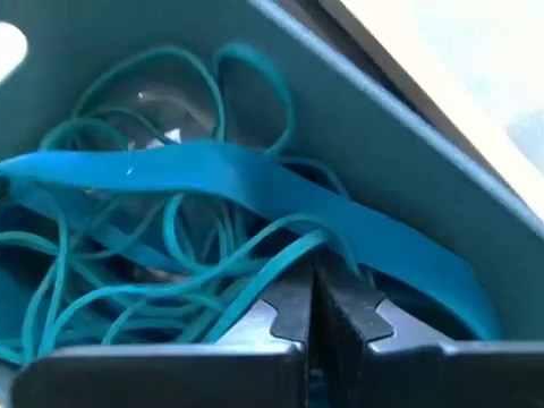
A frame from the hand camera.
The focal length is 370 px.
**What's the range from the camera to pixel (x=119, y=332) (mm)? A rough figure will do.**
103 millimetres

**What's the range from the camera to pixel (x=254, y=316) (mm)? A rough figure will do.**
66 millimetres

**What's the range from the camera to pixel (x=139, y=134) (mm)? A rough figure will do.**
128 millimetres

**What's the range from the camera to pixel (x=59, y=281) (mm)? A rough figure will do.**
106 millimetres

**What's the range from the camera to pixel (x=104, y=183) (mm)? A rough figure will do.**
101 millimetres

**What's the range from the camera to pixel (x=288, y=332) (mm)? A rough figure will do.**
61 millimetres

